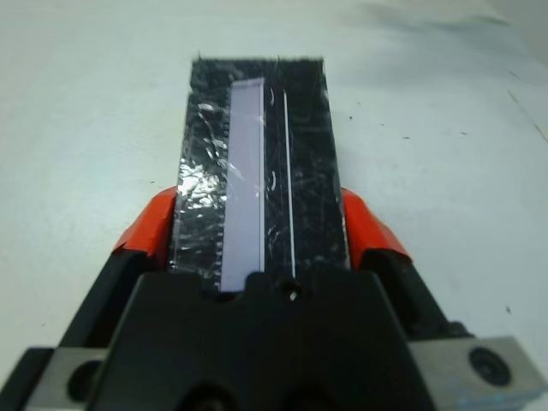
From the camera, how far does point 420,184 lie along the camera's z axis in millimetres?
142

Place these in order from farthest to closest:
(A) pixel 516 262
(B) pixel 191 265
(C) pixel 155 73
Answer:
(C) pixel 155 73 > (A) pixel 516 262 > (B) pixel 191 265

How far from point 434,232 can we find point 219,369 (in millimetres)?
128

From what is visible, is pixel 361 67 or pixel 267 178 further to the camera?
pixel 361 67

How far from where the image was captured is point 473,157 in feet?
0.506

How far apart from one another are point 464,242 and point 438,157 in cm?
5.5

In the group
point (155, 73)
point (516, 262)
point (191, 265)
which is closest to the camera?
point (191, 265)

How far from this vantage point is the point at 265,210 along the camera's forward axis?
95mm

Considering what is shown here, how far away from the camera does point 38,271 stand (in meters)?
0.111

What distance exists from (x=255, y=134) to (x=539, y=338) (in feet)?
0.498

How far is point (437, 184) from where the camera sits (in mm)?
143

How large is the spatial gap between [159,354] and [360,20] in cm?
28.6

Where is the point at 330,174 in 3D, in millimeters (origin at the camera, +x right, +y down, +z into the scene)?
(28, -17, 101)

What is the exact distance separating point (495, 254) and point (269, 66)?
14.4 centimetres

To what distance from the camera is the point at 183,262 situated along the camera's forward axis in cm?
8.7

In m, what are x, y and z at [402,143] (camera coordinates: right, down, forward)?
(0.087, -0.044, 0.156)

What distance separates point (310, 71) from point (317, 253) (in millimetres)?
89

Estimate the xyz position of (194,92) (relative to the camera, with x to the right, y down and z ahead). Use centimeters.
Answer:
(-2.9, -5.7, 11.8)

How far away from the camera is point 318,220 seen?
0.307 feet

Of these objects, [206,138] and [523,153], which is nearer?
[206,138]

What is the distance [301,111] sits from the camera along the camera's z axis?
113 millimetres

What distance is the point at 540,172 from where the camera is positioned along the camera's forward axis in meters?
0.152
